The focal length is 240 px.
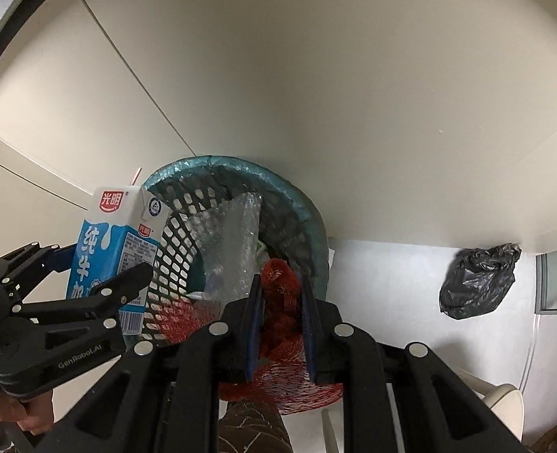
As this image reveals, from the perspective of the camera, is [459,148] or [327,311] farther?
[459,148]

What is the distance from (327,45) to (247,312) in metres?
0.15

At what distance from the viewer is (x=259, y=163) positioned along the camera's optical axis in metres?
0.29

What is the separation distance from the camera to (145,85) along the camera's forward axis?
0.534 ft

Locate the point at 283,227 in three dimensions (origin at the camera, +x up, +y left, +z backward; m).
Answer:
(-0.002, -0.007, -0.334)

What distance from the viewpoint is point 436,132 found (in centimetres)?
17.5

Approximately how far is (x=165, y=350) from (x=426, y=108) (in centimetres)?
22.2

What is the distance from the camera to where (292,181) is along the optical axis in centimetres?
33.5

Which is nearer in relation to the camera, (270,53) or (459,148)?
(270,53)

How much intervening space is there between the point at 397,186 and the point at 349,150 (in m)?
0.11

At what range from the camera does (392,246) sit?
0.73 m

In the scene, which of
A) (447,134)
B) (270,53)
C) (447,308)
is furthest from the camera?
(447,308)

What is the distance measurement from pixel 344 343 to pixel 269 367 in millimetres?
50

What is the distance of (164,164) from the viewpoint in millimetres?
321

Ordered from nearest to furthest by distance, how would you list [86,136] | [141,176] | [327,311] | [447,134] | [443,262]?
[327,311] < [447,134] < [86,136] < [141,176] < [443,262]

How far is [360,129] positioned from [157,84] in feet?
0.60

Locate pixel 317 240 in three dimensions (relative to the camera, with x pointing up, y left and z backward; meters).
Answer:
(-0.014, -0.039, -0.242)

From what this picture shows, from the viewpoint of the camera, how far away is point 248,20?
105 mm

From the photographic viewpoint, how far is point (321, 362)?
0.07 meters

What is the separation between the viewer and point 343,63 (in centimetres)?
13.1

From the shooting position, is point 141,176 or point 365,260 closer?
point 141,176

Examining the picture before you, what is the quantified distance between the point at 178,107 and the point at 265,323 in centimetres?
20.0

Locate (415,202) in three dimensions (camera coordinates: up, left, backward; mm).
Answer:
(38, -218, -345)
